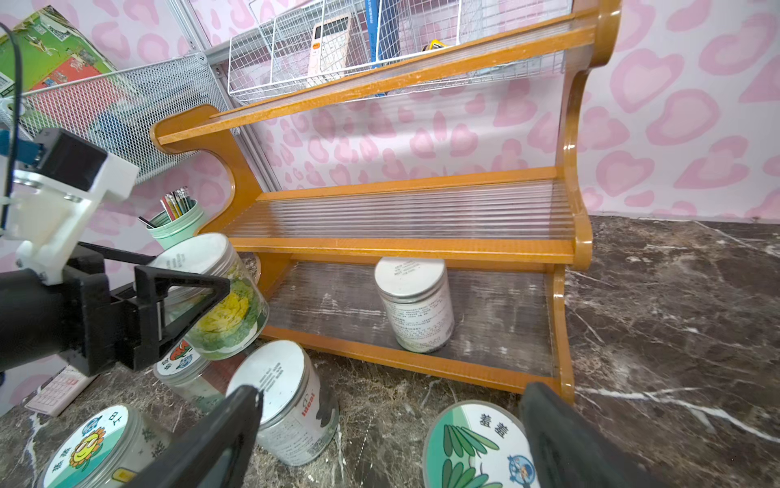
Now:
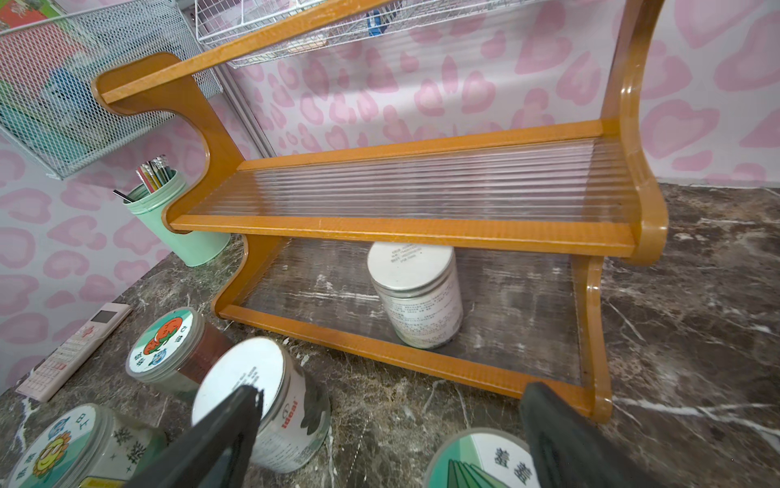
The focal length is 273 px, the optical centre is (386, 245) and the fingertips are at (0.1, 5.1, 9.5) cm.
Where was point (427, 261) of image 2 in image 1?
[424, 273]
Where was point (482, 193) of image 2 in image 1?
[469, 220]
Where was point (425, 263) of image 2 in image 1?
[422, 275]
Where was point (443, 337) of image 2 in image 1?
[438, 341]
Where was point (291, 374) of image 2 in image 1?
[310, 370]
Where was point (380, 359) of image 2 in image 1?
[384, 363]
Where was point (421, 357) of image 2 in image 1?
[419, 360]
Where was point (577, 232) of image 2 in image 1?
[535, 247]
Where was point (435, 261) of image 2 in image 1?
[430, 273]
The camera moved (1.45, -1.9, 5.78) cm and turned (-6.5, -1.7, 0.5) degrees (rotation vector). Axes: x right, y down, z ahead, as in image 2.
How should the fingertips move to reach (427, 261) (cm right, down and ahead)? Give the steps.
In image 1: (424, 273)
Lens distortion: small, but non-square pixels can throw off triangulation
Depth: about 25.0 cm
Right of the camera = (x - centre x) * depth / focal length = (427 - 386) * 25.0 / 273 = 3.8 cm
Down from the camera = (y - centre y) * depth / focal length = (261 - 245) * 25.0 / 273 = 1.5 cm
Offset = (right, down, depth) - fingertips = (3.8, 1.5, 25.0) - (0.1, 5.1, 9.5) = (3.7, -3.6, 15.5) cm
Between the fingers? no
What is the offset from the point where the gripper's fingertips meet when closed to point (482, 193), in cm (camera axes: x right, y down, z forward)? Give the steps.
In image 1: (469, 220)
Lens distortion: small
With the camera's turn undone = (469, 220) rotated by (6.5, 1.7, -0.5) degrees = (479, 187)
Disparity in y = 187 - 193 = -6 px, too small to triangulate
Depth: about 23.6 cm
Right of the camera: about 8.3 cm
Down from the camera: about -4.1 cm
Offset = (right, down, depth) - fingertips = (8.3, -4.1, 23.6) - (0.1, 5.1, 9.5) = (8.2, -9.2, 14.1) cm
Between the fingers? no
